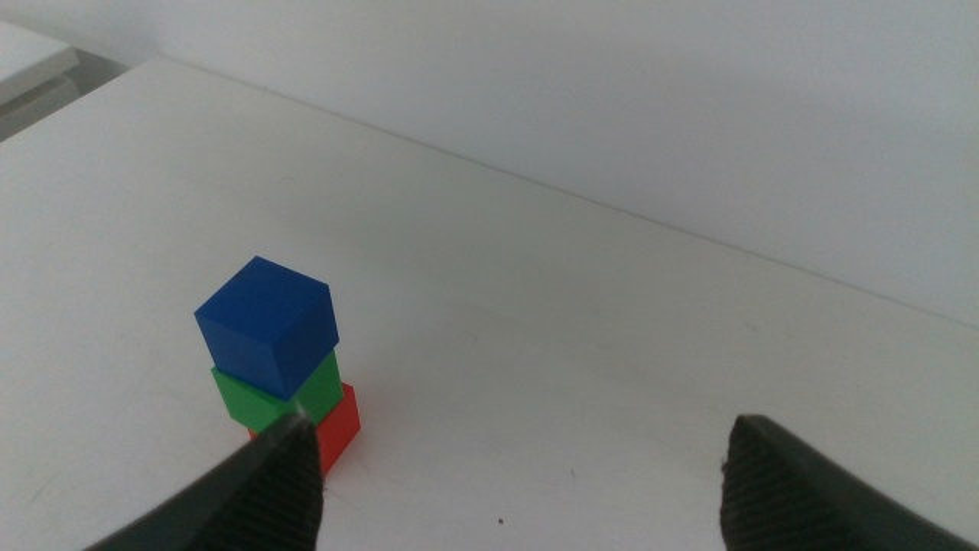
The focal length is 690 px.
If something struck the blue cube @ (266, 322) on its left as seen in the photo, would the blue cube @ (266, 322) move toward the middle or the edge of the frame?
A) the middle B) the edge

A) the middle

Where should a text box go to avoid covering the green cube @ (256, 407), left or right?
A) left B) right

B) right

